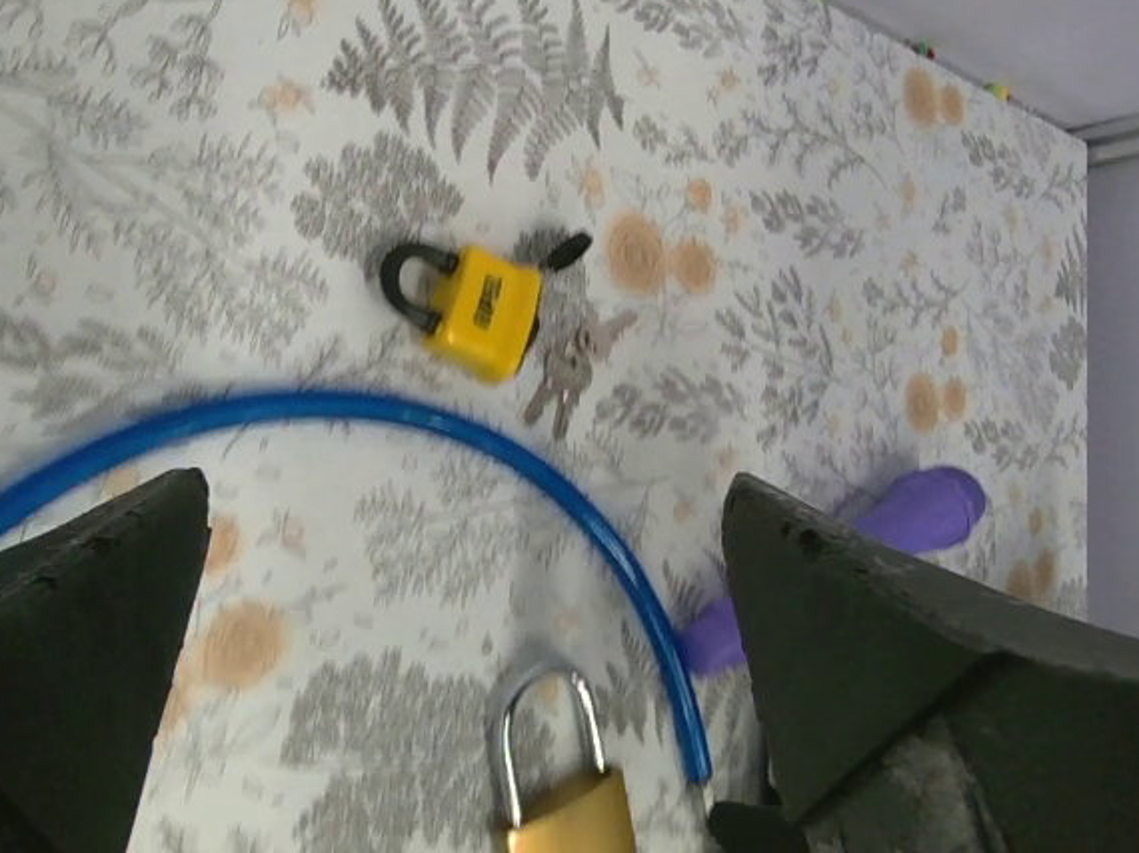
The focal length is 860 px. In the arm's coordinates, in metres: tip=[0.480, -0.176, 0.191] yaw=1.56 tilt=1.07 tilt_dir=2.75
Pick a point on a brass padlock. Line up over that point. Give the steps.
Brass padlock: at (592, 818)
Going straight down, the gripper lands at: (175, 471)
Offset right in the image ≈ 0.177 m
Offset up in the image ≈ -0.150 m
Image right, in the arm's axes = (cos(yaw), sin(yaw)) = (cos(1.56), sin(1.56)) = (0.011, 1.000)
Image up, in the arm's axes = (-sin(yaw), cos(yaw)) = (-1.000, 0.011)
Move = offset right * image right + offset up * image up = 0.177 * (0.011, 1.000) + (-0.150) * (-1.000, 0.011) = (0.152, 0.175) m
New position = tip + move = (0.480, -0.176) + (0.152, 0.175) = (0.632, -0.001) m
Distance to move = sqrt(0.152^2 + 0.175^2) = 0.232 m
Lined up to begin with (within 0.02 m)? 0.232 >= 0.02, so no
